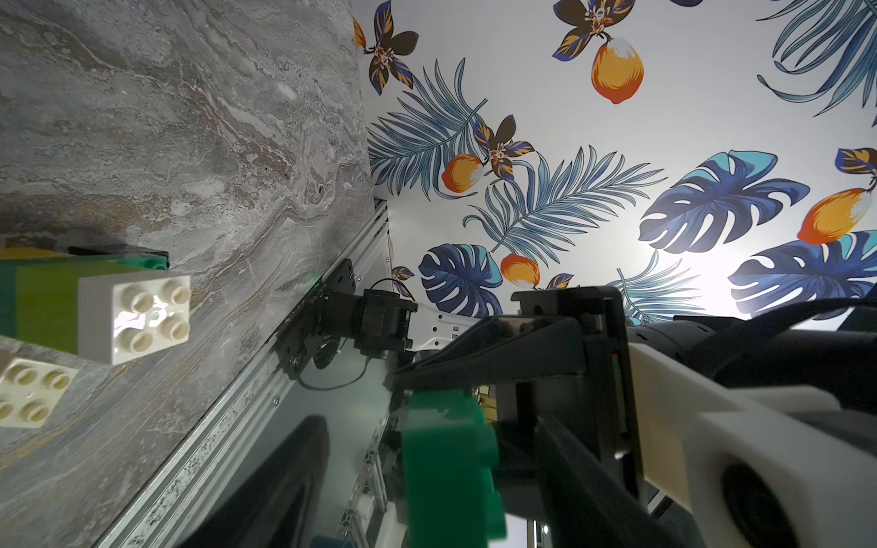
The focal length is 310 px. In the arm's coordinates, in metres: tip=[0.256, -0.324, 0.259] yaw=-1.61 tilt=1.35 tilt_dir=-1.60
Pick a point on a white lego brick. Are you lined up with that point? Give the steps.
White lego brick: pixel (132, 307)
Going straight down, the gripper lands at: (432, 434)
Error right in the picture ≈ 0.016 m (measured parallel to the ground, though from here the point appears left of the landing spot)
Error up in the picture ≈ 0.015 m
Picture right, in the arm's axes = (cos(yaw), sin(yaw)) = (cos(-1.61), sin(-1.61)) = (-0.039, -0.999)
Picture up, in the arm's axes = (-sin(yaw), cos(yaw)) = (0.999, -0.039)
Move = error right * picture right + error up * picture up = 0.016 * (-0.039, -0.999) + 0.015 * (0.999, -0.039) = (0.014, -0.017) m
Goal = tip + move = (0.256, -0.324) + (0.014, -0.017) = (0.270, -0.341) m
Length of the move = sqrt(0.014^2 + (-0.017)^2) = 0.022 m
Lined up (within 0.02 m)? 0.022 >= 0.02, so no
